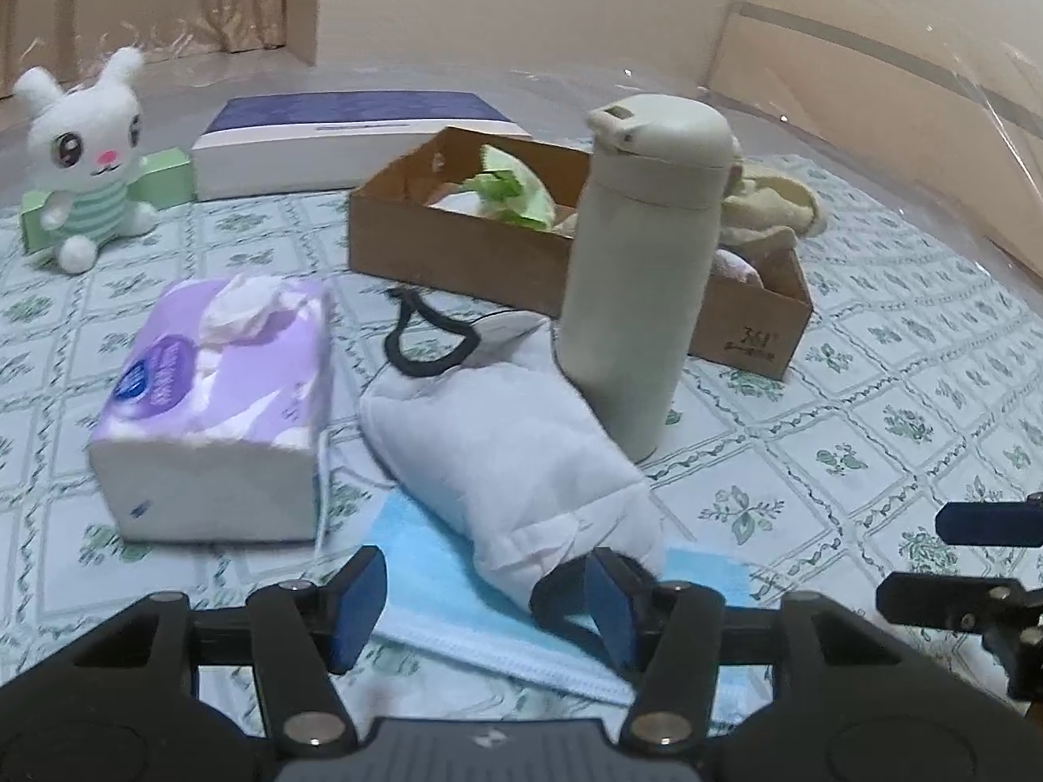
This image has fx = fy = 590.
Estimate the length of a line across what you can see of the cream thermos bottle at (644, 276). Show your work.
Physical size ≈ 6.4 cm
Endpoints: (567, 264), (706, 287)
Size in the image = √((706 − 567)² + (287 − 264)²) = 141 px
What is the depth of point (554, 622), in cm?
22.8
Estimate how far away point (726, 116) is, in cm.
125.0
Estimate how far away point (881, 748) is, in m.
0.05
